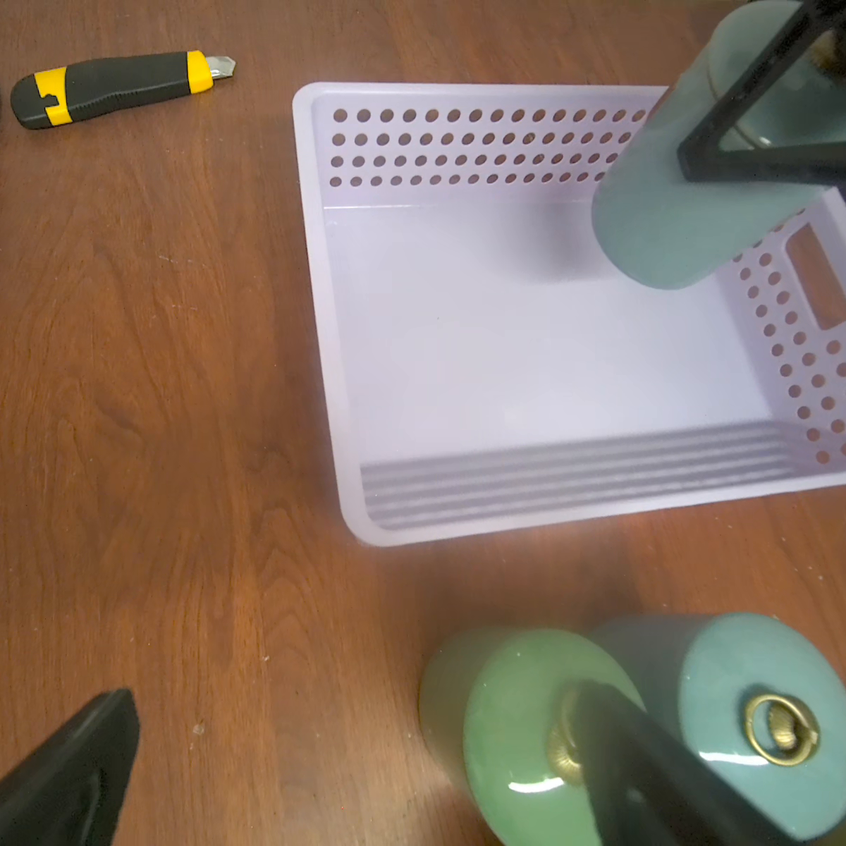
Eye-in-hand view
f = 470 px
- How long is the utility knife? Answer in a sentence.
- The real-world length of the utility knife comes to approximately 0.155 m.
- The grey-green tea canister seen at (658, 220) is how far from the utility knife seen at (116, 87)? Answer in a sentence.
- The distance of the utility knife from the grey-green tea canister is about 0.371 m.
- Which one is more in the foreground, the utility knife or the grey-green tea canister? Answer in a sentence.
- Of the utility knife and the grey-green tea canister, nearest the camera position is the grey-green tea canister.
